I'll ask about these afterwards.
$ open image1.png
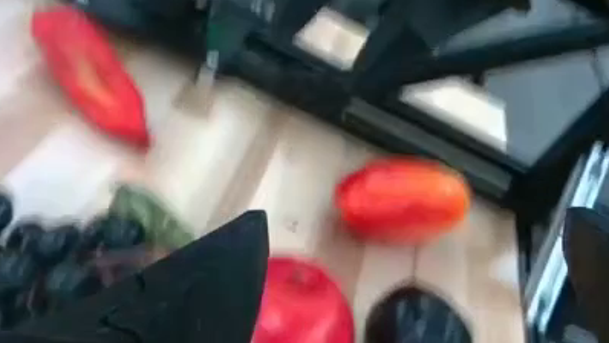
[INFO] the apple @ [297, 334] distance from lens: 23 centimeters
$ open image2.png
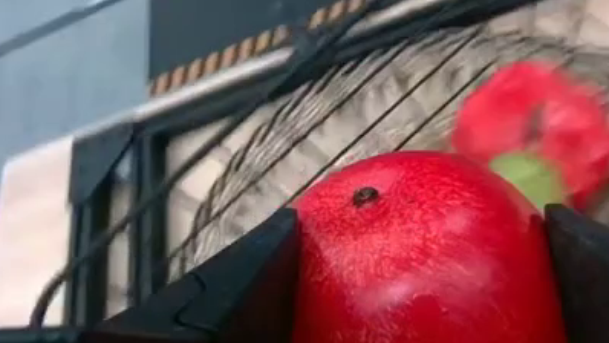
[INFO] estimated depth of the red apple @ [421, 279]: 9 centimeters
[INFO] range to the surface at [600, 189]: 21 centimeters
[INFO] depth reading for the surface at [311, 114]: 37 centimeters
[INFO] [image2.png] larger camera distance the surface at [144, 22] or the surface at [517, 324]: The surface at [144, 22]
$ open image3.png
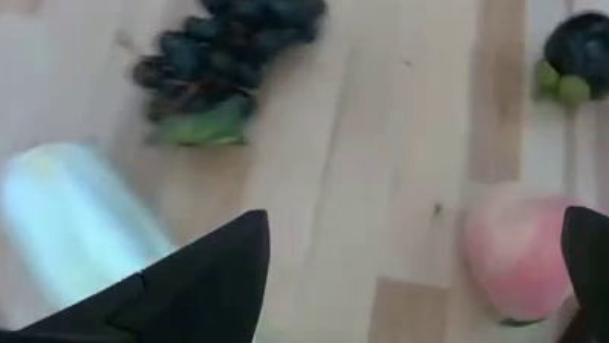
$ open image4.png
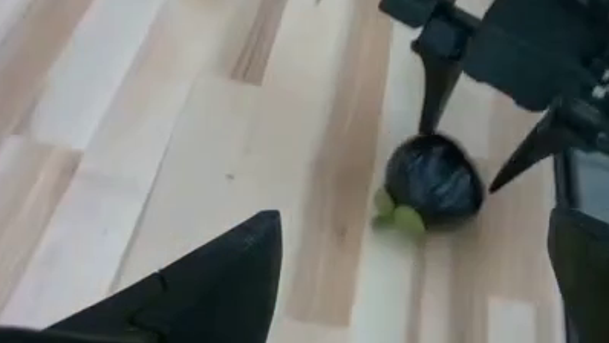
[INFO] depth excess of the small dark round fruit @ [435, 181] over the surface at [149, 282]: 21 centimeters
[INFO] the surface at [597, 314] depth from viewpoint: 8 centimeters
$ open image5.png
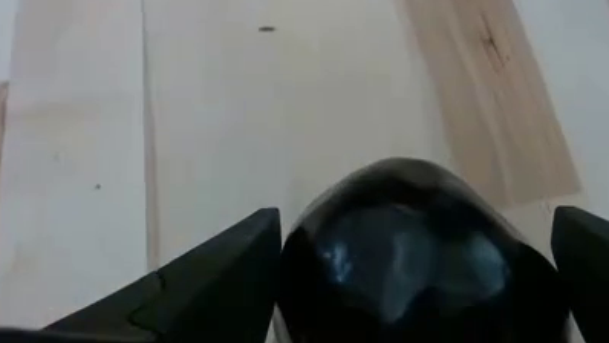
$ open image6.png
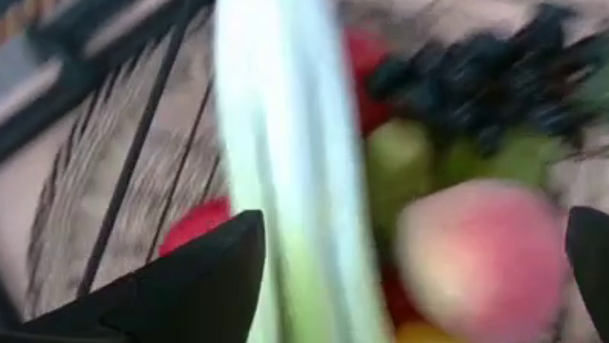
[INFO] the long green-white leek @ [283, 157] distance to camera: 21 centimeters
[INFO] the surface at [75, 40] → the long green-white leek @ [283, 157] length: 27 centimeters
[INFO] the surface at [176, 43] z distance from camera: 39 centimeters
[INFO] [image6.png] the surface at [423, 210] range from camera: 23 centimeters
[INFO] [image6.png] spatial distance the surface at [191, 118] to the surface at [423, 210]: 21 centimeters
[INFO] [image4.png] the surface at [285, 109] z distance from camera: 35 centimeters
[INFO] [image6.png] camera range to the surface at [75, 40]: 40 centimeters
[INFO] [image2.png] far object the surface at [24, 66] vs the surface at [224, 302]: The surface at [24, 66]
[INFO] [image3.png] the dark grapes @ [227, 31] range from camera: 30 centimeters
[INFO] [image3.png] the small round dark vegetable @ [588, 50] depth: 31 centimeters
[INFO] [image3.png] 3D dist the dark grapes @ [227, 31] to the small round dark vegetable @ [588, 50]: 24 centimeters
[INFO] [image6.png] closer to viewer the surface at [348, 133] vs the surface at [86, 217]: The surface at [348, 133]
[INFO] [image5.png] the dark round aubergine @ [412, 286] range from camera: 9 centimeters
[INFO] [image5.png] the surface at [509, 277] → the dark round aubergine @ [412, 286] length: 2 centimeters
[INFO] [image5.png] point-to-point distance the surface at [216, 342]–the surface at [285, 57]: 11 centimeters
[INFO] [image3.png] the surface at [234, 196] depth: 31 centimeters
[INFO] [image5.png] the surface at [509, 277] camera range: 9 centimeters
